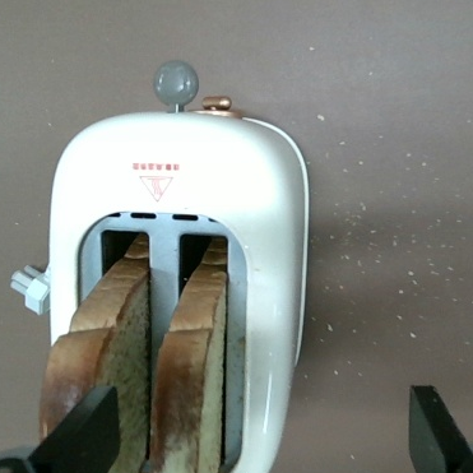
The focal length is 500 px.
Relative to the gripper in the camera image, which side does the toaster leave unoccupied, right or left?
(A) left
(B) right
-> (B)
Which direction in the picture, left or right, would the toaster travel if it were pushed directly toward the gripper?
(A) right
(B) left
-> (A)
